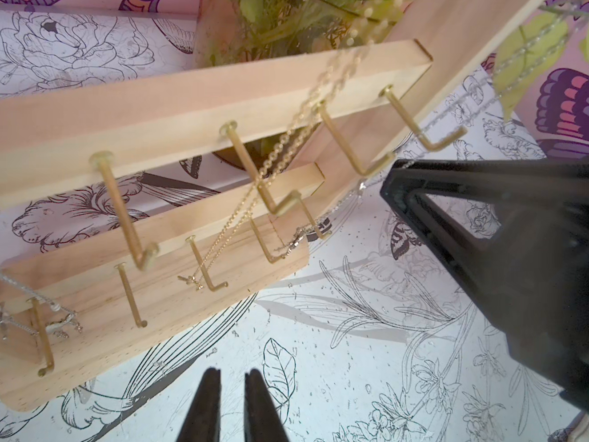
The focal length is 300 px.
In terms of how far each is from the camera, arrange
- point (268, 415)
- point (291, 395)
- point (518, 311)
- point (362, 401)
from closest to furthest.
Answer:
point (268, 415) < point (518, 311) < point (291, 395) < point (362, 401)

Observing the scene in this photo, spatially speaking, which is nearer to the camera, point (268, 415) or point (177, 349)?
point (268, 415)

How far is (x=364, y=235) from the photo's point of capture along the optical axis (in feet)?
1.112

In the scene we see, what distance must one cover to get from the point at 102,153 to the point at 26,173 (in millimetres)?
18

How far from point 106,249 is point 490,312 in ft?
0.604

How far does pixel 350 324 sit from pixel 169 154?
9.68 inches

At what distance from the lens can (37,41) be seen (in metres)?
0.248

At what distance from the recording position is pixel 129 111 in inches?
2.76

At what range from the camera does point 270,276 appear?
0.258 m

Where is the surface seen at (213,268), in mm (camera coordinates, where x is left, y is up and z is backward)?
(67, -36, -235)

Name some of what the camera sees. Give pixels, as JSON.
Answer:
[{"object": "gold necklace", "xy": [266, 171]}]

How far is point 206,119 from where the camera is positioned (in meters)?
0.084

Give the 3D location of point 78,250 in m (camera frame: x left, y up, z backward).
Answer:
(0.105, -0.013, -0.128)

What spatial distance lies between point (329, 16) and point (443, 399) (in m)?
0.311

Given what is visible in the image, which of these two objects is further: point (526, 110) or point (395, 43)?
point (526, 110)

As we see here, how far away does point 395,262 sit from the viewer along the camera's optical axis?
1.128 ft

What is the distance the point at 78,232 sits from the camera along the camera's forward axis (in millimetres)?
207

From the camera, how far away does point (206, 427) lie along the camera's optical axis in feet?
0.219
